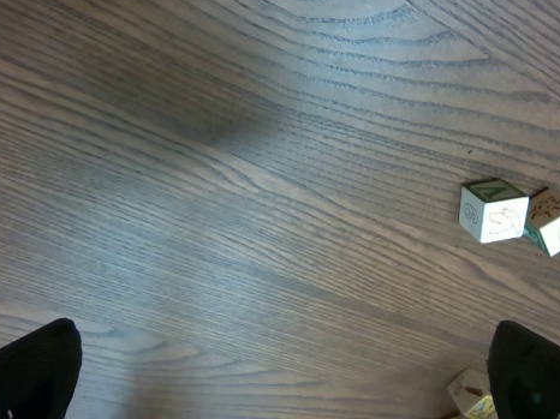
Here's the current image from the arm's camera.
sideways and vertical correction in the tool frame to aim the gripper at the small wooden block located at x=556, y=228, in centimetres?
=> Move 18.7 cm to the right and 5.7 cm down.
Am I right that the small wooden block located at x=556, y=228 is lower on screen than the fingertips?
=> No.
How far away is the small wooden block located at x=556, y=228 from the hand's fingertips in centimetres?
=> Looks like 25.0 cm.
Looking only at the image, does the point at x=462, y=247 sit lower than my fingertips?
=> No.
